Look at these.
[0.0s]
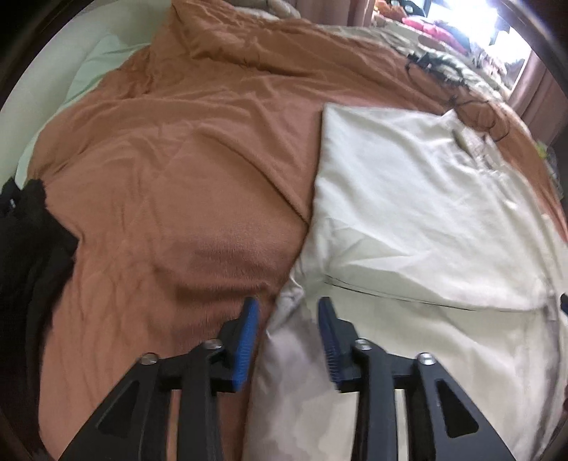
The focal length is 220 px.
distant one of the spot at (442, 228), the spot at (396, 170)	the spot at (396, 170)
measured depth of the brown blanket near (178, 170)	8.7 inches
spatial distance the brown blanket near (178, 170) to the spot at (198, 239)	4.1 inches
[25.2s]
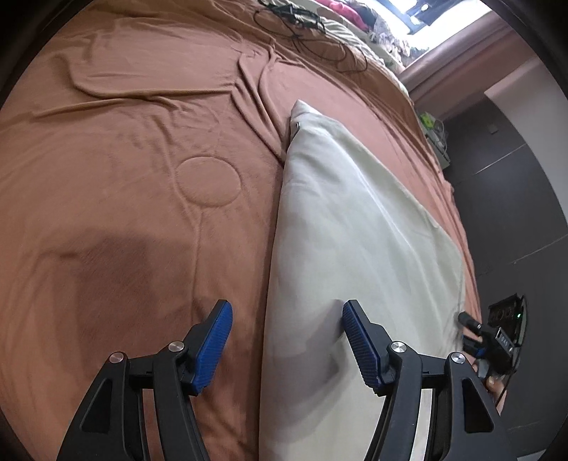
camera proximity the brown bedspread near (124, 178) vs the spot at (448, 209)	the brown bedspread near (124, 178)
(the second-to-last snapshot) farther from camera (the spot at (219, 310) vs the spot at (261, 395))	the spot at (219, 310)
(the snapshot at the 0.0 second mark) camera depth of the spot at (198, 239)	7.2 inches
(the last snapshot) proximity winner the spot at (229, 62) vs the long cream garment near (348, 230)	the long cream garment near (348, 230)
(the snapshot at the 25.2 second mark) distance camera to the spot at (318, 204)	6.3 inches
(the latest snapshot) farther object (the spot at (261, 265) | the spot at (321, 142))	the spot at (321, 142)
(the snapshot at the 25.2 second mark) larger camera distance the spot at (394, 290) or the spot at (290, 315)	the spot at (394, 290)
